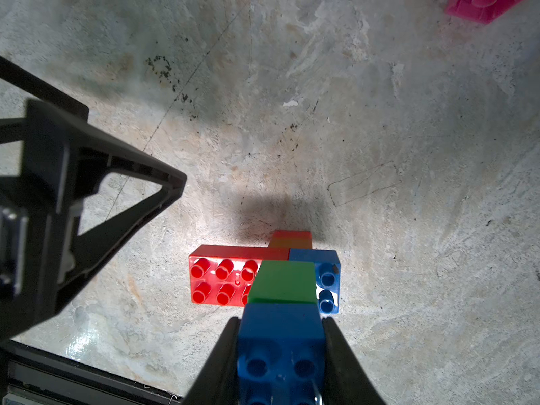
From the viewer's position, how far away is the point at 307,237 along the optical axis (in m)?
0.18

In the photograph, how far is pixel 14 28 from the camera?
0.626ft

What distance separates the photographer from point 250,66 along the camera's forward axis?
0.18 metres

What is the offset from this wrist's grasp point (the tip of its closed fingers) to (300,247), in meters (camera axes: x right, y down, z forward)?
(0.019, -0.019, 0.071)

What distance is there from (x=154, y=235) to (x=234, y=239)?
0.07 m

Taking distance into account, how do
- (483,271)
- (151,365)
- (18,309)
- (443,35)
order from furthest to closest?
1. (151,365)
2. (483,271)
3. (443,35)
4. (18,309)

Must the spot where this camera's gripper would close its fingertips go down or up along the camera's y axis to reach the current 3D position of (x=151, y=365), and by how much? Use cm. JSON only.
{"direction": "down", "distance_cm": 10.4}

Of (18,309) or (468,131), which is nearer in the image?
(18,309)

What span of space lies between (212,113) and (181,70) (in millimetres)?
39

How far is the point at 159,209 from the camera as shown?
0.13 metres

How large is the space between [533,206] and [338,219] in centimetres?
15.6

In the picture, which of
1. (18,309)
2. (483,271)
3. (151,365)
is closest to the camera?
(18,309)

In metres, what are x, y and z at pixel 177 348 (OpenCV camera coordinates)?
(-0.091, 0.135, 0.230)

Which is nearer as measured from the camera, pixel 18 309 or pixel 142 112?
pixel 18 309

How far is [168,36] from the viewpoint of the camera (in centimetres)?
18.1

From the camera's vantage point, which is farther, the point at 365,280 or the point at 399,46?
the point at 365,280

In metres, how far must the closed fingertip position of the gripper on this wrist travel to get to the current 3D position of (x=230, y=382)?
0.03

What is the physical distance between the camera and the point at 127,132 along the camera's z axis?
0.646 ft

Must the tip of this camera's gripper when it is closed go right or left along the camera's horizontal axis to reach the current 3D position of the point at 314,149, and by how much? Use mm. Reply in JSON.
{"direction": "right", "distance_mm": 33}

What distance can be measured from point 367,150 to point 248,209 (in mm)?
109

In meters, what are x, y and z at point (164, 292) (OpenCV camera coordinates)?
(-0.099, 0.079, 0.220)

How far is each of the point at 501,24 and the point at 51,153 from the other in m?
0.27

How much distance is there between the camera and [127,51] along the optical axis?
0.609 ft

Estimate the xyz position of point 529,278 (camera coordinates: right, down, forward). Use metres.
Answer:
(0.221, 0.060, 0.187)

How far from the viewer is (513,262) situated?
0.19 metres

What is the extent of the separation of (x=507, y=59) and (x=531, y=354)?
0.24m

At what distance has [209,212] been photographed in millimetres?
202
